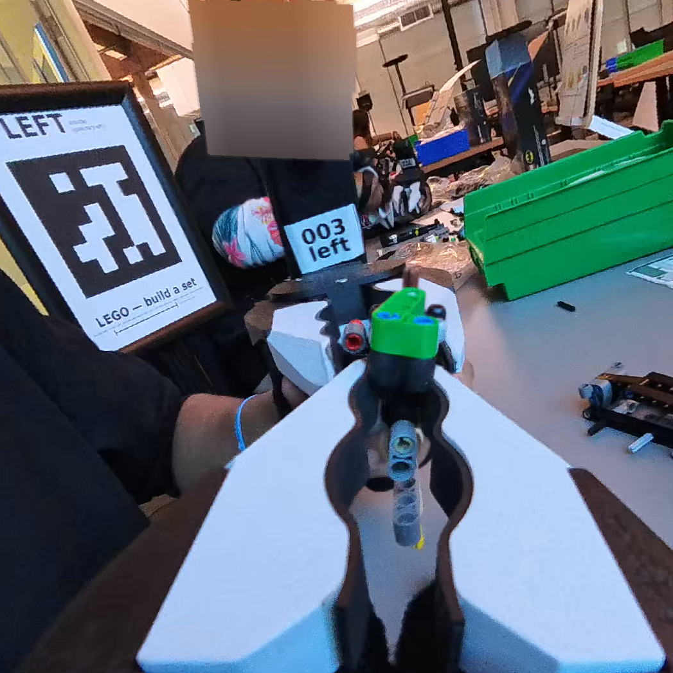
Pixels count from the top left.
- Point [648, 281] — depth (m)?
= 0.491
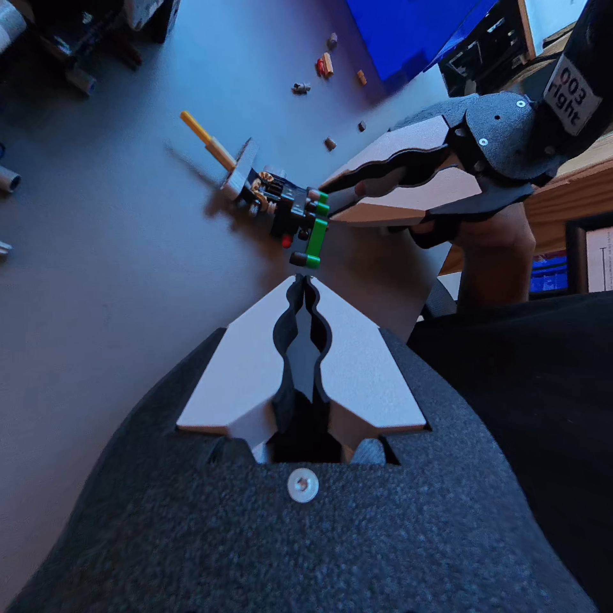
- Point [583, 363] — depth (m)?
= 0.190
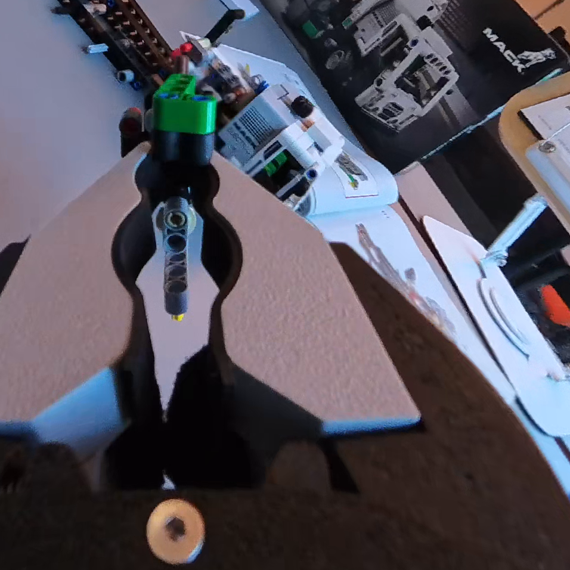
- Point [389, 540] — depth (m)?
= 0.058
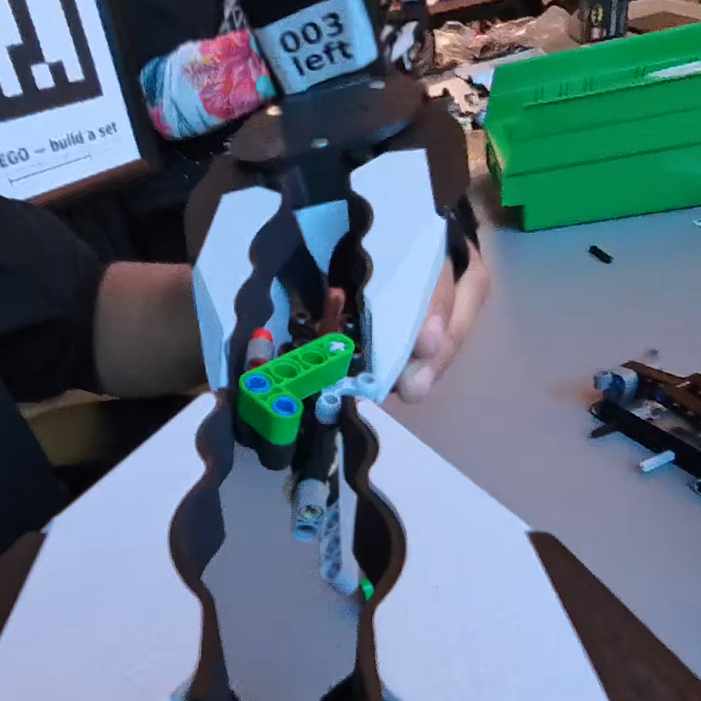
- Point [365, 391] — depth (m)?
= 0.156
